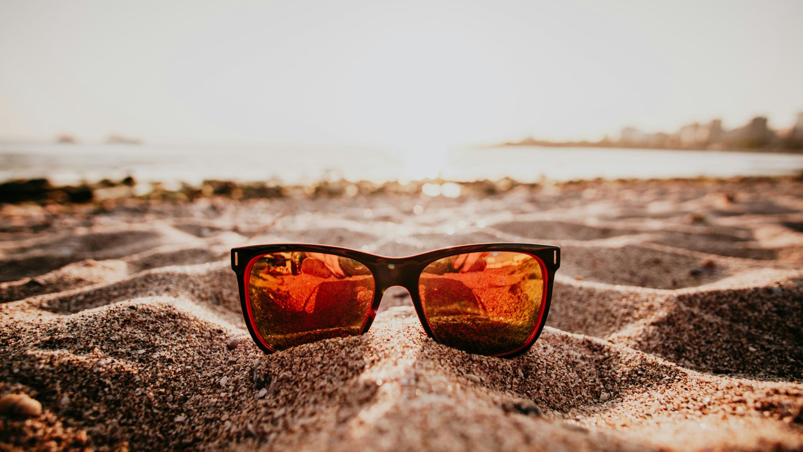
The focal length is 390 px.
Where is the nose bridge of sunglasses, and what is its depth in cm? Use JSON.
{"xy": [395, 274], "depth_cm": 17.4}
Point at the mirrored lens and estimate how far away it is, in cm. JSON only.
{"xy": [308, 297], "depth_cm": 17.4}
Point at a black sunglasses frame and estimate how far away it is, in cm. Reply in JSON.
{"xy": [397, 277], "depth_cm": 17.5}
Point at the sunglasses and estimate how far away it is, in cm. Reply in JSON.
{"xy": [433, 284], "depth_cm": 17.5}
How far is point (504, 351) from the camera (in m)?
0.171
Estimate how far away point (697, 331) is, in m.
0.196
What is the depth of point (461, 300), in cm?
17.5
